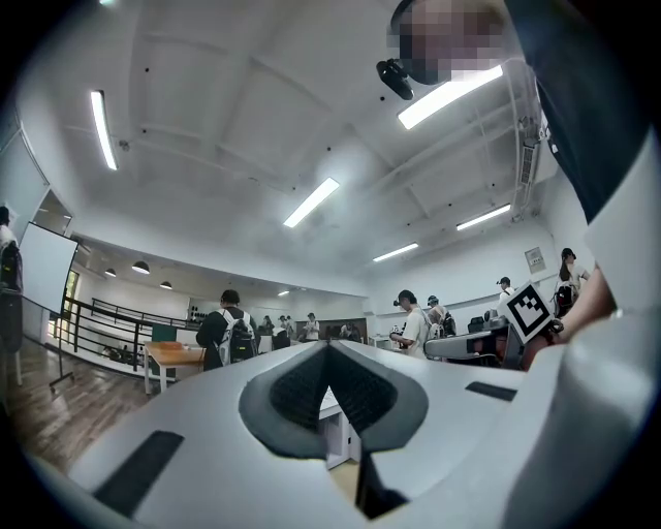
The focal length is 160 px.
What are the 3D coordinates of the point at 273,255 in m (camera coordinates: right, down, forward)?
(-1.354, -0.232, 3.732)

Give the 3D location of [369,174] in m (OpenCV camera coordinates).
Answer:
(0.758, -1.683, 2.601)

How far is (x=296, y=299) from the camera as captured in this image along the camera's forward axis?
7.522 metres

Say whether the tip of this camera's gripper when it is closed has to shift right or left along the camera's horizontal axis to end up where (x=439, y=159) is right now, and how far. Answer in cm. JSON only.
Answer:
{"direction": "right", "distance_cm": 195.1}

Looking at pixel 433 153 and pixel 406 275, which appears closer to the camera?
pixel 433 153

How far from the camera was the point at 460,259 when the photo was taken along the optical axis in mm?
3926

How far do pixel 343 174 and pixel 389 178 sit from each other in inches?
33.43

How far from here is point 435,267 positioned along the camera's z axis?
446.1 centimetres

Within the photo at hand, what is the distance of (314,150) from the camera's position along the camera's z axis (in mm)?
2219

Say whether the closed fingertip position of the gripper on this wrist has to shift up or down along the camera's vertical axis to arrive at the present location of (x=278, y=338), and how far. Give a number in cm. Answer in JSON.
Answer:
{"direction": "down", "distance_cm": 134.0}

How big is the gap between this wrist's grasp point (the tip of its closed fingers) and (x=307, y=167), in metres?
3.024

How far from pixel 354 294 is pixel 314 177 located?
13.320 ft

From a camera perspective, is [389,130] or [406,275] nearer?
[389,130]

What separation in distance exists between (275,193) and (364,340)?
5888 mm

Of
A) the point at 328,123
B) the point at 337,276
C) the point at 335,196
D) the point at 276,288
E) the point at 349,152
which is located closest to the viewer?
the point at 328,123

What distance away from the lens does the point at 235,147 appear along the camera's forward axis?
202.6cm

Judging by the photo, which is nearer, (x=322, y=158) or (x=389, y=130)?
(x=389, y=130)

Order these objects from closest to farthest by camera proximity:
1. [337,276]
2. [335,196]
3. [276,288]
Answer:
[335,196] < [337,276] < [276,288]

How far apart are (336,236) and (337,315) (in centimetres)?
461.8

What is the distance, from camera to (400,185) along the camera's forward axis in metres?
2.604

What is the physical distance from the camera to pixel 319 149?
2.203 metres

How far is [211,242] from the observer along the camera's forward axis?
2.778 m

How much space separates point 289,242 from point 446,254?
480.9cm

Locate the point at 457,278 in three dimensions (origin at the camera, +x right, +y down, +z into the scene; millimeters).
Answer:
(3864, 400, 3912)

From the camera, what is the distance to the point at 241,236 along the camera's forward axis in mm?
3279

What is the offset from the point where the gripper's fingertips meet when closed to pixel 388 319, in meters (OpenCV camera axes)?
(2.243, 1.978, 5.307)

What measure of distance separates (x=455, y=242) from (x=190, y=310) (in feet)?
34.480
